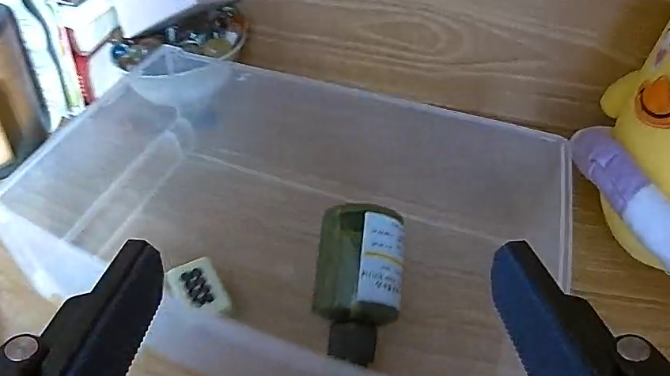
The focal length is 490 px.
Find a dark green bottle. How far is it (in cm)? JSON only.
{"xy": [361, 238], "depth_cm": 21.8}
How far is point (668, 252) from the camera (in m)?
0.185
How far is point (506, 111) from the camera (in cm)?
37.5
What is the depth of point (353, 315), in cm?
20.4
